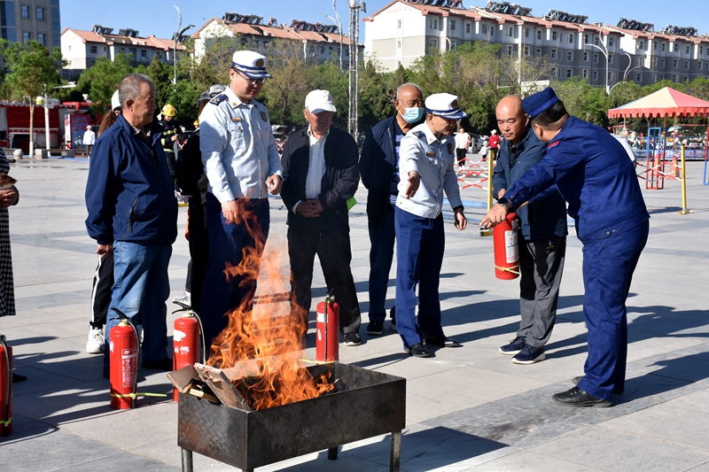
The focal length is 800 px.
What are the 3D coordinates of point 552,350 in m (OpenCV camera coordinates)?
(1.61, 0.93, 6.45)

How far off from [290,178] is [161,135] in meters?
1.24

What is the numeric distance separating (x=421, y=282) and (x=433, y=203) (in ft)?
2.19

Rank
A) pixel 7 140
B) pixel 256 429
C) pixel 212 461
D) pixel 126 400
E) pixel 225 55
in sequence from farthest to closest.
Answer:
pixel 225 55
pixel 7 140
pixel 126 400
pixel 212 461
pixel 256 429

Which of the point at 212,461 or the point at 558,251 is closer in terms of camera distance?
the point at 212,461

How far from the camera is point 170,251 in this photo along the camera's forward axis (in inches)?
228

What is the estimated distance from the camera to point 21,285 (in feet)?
28.7

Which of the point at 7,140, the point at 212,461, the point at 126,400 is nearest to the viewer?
the point at 212,461

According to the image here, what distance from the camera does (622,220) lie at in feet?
15.8

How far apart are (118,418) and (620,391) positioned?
125 inches

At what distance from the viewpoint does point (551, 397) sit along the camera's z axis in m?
5.16

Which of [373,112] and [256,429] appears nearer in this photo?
[256,429]

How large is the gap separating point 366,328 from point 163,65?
201 ft

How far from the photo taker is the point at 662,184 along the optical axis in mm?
24922

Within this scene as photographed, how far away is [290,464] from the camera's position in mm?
4055

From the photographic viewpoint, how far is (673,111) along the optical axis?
23.3 m

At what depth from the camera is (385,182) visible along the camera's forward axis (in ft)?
22.4

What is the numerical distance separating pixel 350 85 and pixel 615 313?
34441 millimetres

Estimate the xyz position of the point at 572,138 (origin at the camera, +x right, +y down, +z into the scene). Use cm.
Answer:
(133, -60, 486)

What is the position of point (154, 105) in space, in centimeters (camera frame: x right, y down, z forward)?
(-138, -90, 548)

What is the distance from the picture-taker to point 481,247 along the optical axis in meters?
12.2

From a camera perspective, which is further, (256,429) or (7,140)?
(7,140)

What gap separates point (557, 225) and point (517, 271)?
46 cm
